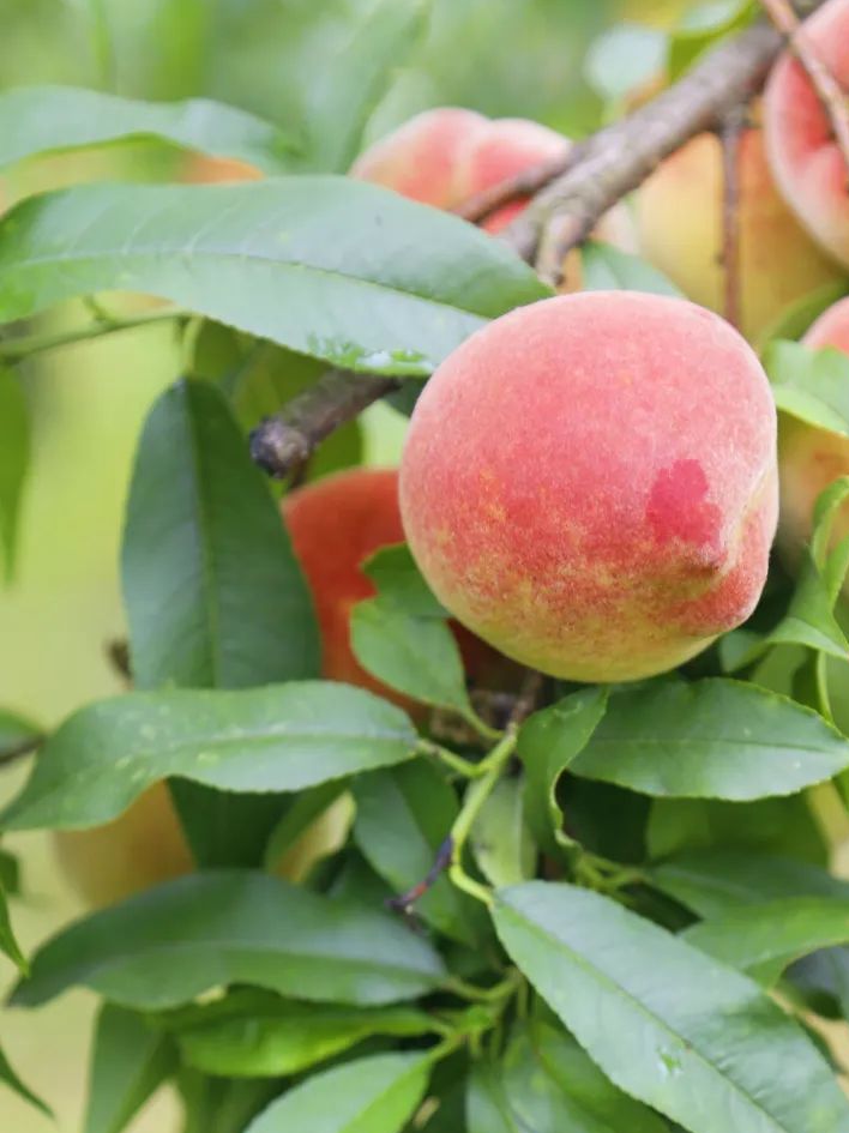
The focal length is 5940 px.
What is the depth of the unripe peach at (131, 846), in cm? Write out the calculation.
Edges: (63, 873), (180, 823)
Physical size ≈ 2.6 cm
Apparent size = √((180 - 63)² + (873 - 823)²) = 127 px
Distance from the camera = focal length · physical size / apparent size = 5940 · 2.6 / 127 = 121.6 cm
